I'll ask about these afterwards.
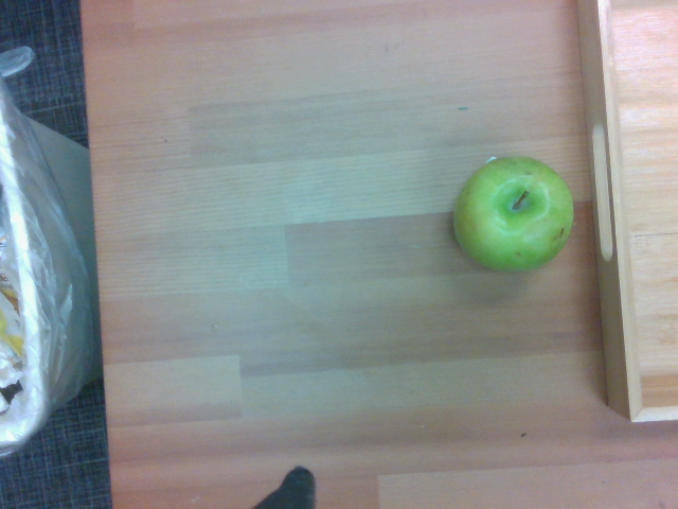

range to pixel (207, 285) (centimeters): 40
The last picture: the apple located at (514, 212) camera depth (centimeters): 35
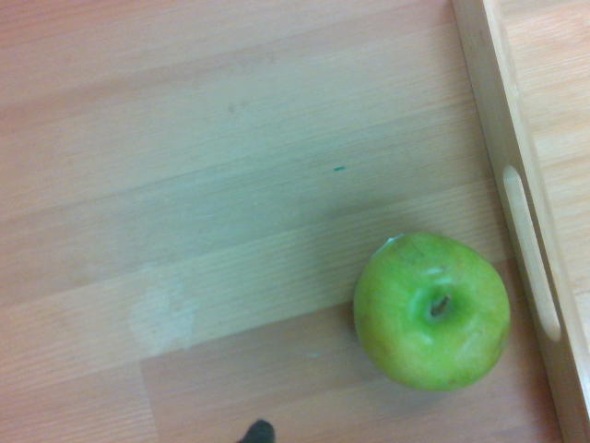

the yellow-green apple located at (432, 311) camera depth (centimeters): 23
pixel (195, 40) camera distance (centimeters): 27
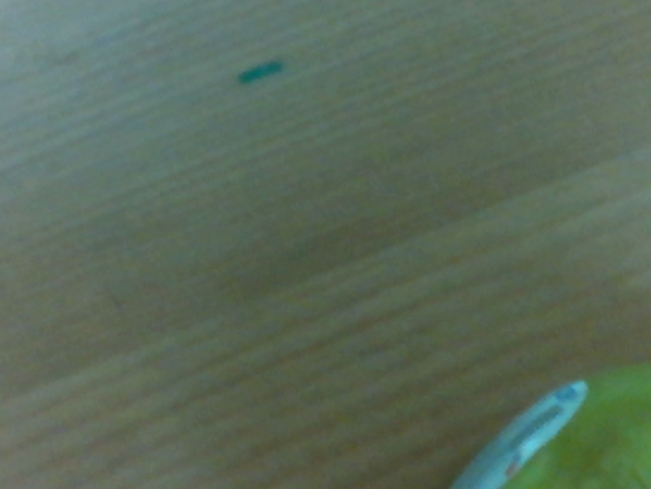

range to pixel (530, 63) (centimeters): 17
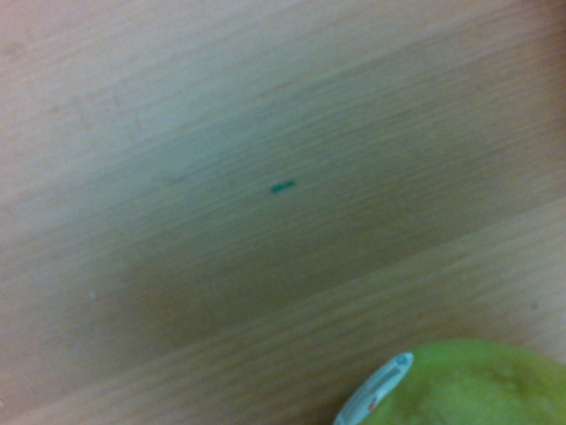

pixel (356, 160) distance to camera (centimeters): 15
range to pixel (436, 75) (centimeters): 15
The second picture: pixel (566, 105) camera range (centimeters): 28
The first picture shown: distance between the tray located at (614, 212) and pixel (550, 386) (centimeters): 11
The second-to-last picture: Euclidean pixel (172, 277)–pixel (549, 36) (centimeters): 5
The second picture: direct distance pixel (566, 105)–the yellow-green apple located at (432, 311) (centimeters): 13
